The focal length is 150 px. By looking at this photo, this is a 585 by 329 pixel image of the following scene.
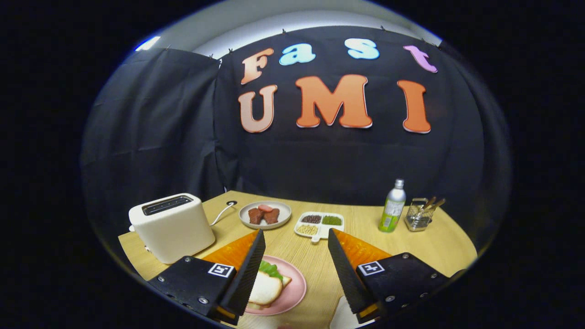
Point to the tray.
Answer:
(340, 315)

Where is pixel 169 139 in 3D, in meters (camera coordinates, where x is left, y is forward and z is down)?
(0.914, 0.768, -0.254)

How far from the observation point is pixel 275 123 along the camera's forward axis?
833 millimetres

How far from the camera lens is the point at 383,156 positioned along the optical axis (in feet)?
2.08

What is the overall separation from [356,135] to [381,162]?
0.634 feet

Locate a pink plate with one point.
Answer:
(294, 285)

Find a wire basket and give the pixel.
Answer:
(418, 215)

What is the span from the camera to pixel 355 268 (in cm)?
7.0

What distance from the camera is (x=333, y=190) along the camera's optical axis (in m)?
0.78

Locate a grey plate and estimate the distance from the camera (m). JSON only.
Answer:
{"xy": [286, 211], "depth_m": 0.588}

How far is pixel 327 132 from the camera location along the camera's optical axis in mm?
723

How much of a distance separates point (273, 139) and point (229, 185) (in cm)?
59.8

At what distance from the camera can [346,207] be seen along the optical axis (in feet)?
2.09

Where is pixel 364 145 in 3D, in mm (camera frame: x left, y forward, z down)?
(-327, 662, -134)

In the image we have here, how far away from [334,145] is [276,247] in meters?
0.58

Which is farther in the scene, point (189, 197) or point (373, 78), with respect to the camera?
point (373, 78)

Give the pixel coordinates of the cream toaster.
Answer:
(172, 226)

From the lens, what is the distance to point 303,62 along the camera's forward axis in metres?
0.67

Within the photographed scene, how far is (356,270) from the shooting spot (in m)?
0.07

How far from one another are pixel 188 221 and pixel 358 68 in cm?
100.1

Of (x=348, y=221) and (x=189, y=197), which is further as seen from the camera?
(x=348, y=221)

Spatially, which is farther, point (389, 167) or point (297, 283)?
point (389, 167)

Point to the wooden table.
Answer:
(438, 246)
